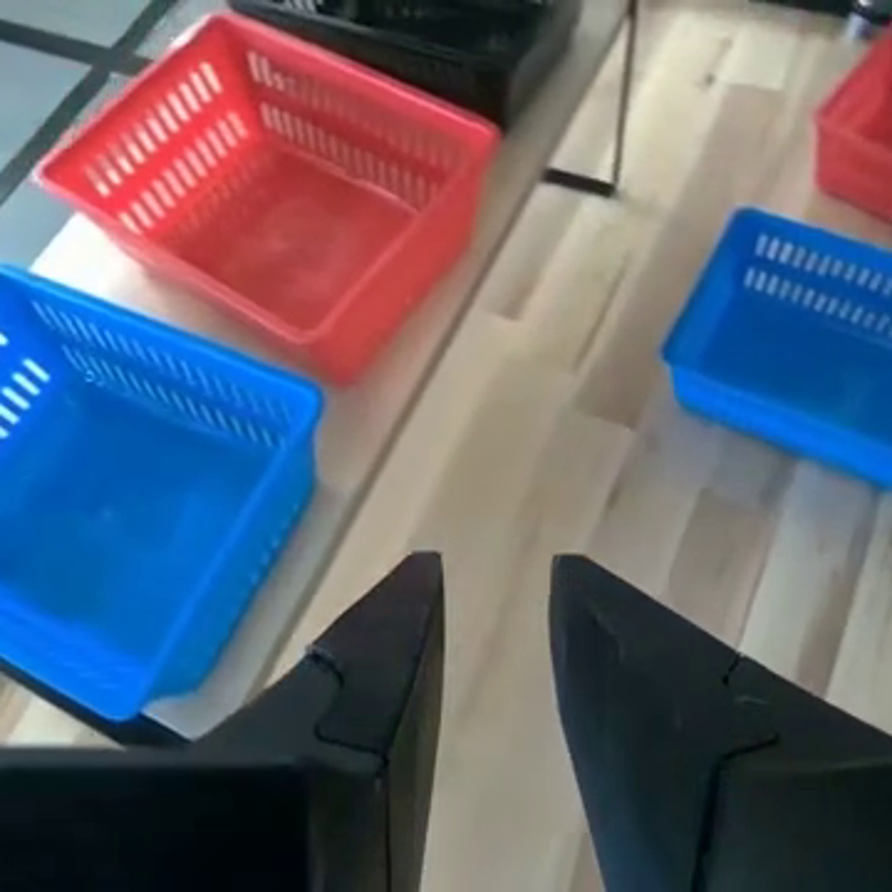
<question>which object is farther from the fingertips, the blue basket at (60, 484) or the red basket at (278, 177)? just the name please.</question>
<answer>The red basket</answer>
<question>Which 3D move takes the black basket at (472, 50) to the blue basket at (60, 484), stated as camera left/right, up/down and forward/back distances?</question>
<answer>Left: 16.5 cm / down: 18.5 cm / back: 2.4 cm</answer>
